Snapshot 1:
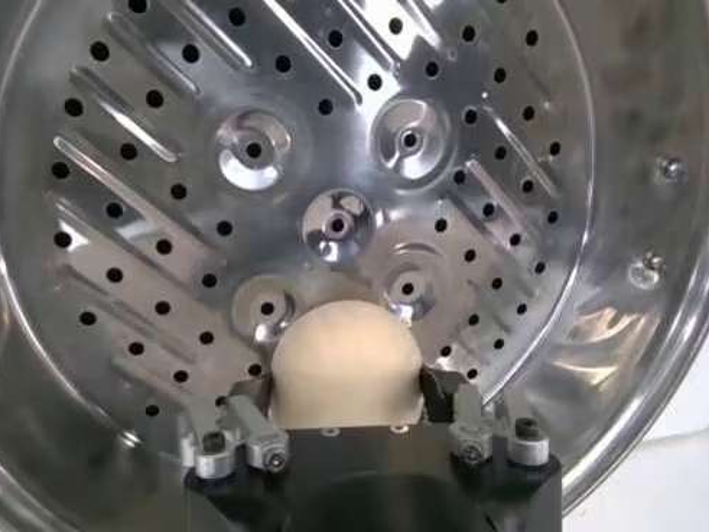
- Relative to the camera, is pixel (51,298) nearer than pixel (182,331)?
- Yes.
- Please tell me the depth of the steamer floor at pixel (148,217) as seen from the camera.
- About 7.6 inches from the camera.
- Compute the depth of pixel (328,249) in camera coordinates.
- About 8.8 inches.
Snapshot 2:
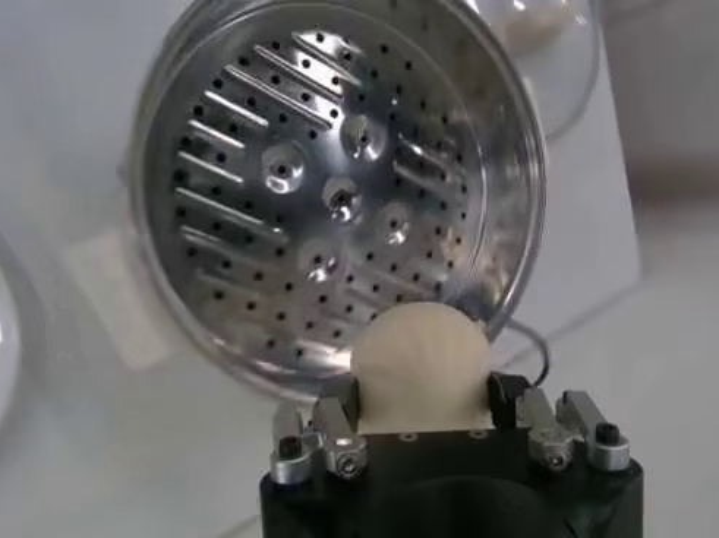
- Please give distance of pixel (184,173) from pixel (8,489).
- About 13.8 inches apart.
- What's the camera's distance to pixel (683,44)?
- Maybe 32.4 inches.
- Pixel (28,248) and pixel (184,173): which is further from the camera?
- Pixel (28,248) is the more distant one.
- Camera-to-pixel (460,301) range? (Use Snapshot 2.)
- It's roughly 16.2 inches from the lens.
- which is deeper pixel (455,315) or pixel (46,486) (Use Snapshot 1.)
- Pixel (455,315) is the more distant one.
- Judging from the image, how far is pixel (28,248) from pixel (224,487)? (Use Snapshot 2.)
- ~12.3 inches
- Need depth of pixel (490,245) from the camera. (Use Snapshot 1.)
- Its depth is about 9.9 inches.
